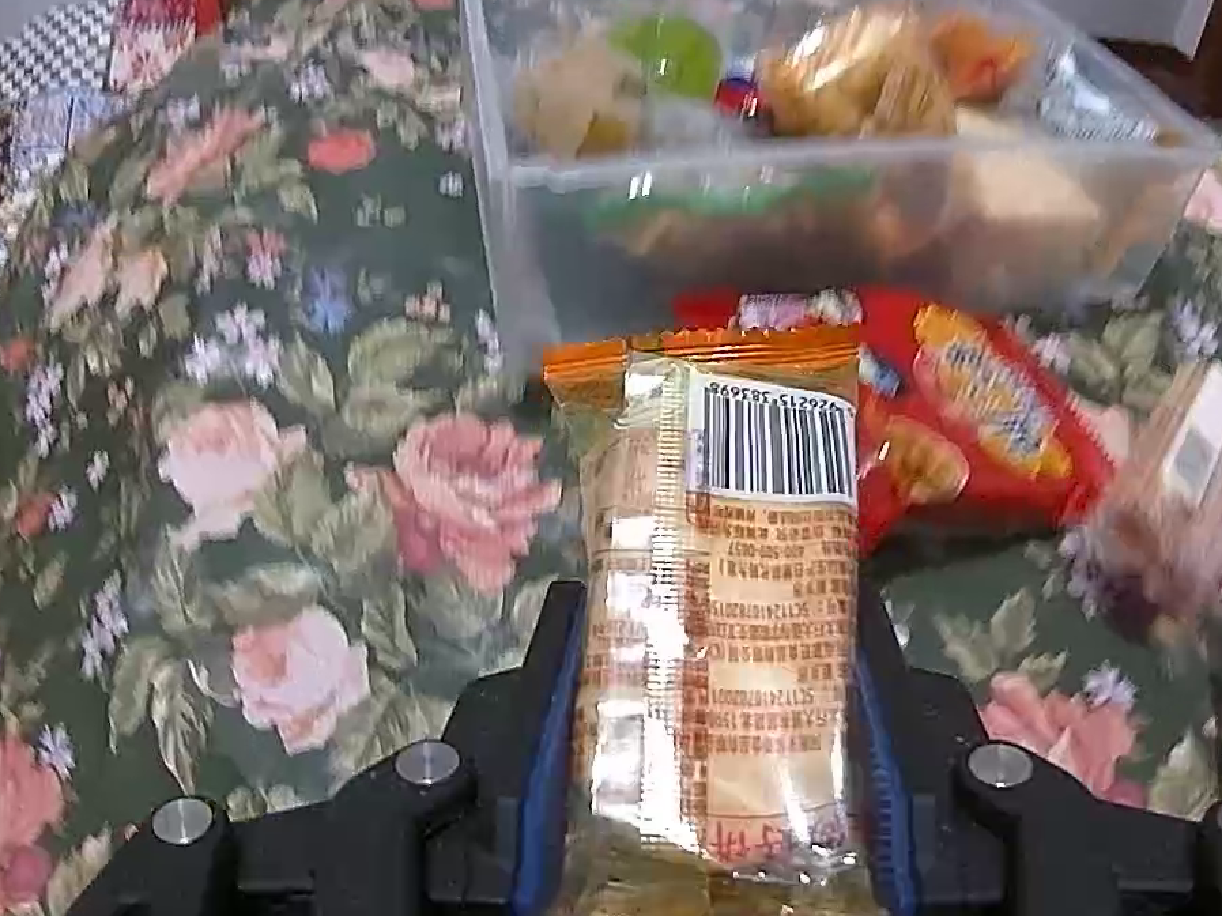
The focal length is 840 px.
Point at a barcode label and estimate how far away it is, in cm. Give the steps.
Position in the image: (758, 438)
Edge pixels: (690, 431), (853, 446)
Apparent size = √((853 − 690)² + (446 − 431)²) = 164 px
Physical size ≈ 2.2 cm
Distance = focal length × physical size / apparent size = 840 × 2.2 / 164 = 11.3 cm
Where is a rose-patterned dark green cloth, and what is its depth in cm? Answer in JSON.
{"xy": [237, 505], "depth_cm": 19.2}
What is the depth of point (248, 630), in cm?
17.0
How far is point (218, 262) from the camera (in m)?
0.25
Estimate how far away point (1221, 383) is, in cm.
23.1
